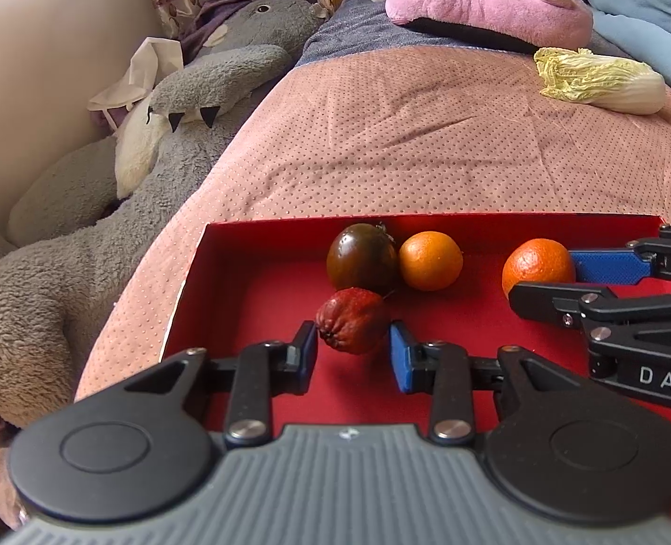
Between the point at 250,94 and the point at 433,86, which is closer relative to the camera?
the point at 433,86

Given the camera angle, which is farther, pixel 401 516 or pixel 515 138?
pixel 515 138

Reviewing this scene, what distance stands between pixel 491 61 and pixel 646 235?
0.32 meters

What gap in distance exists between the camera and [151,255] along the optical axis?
10.07 inches

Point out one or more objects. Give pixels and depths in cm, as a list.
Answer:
- dark round tomato (362,255): 17.6 cm
- shallow red cardboard tray (251,283): 20.7 cm
- wrinkled red fruit (353,320): 14.8 cm

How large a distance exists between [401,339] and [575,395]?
70 mm

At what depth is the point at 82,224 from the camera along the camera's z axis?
63.4 cm

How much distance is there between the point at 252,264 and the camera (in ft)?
0.70

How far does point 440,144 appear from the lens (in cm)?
28.1

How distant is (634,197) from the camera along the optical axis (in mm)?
233

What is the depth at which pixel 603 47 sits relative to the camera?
19.16 inches

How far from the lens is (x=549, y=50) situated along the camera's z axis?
13.06 inches

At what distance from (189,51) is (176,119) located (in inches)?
22.08

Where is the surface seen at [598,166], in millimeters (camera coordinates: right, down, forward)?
(254, -97, 257)

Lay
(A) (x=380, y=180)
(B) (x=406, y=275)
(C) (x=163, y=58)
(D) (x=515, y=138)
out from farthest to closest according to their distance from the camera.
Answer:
1. (C) (x=163, y=58)
2. (D) (x=515, y=138)
3. (A) (x=380, y=180)
4. (B) (x=406, y=275)

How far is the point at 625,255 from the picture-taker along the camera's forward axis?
0.418ft

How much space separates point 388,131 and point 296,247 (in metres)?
0.15

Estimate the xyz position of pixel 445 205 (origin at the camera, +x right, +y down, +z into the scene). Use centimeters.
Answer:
(8.0, -4.8, 24.2)
